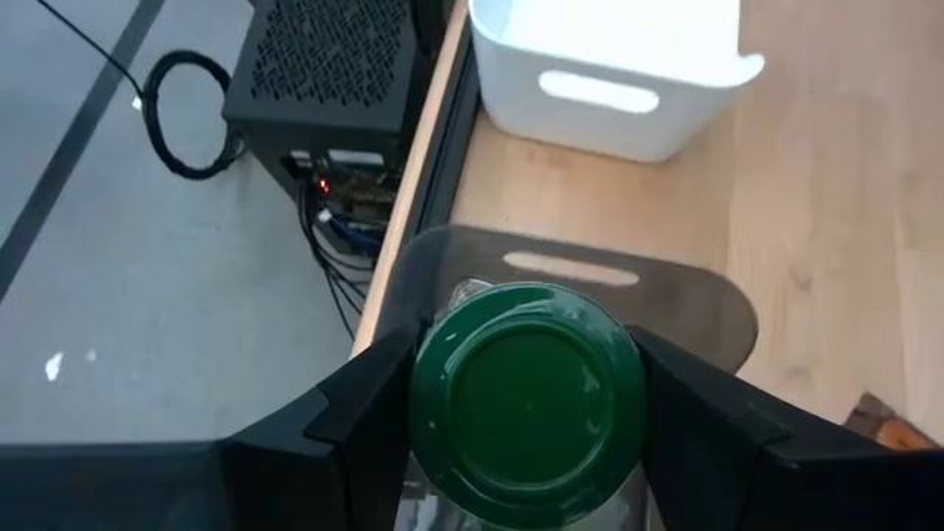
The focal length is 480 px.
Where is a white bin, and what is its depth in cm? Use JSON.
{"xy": [611, 74], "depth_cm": 21.4}
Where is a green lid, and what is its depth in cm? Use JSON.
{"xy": [528, 382], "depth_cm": 8.1}
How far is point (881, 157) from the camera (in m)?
0.28
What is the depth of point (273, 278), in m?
1.13
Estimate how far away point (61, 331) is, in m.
1.10
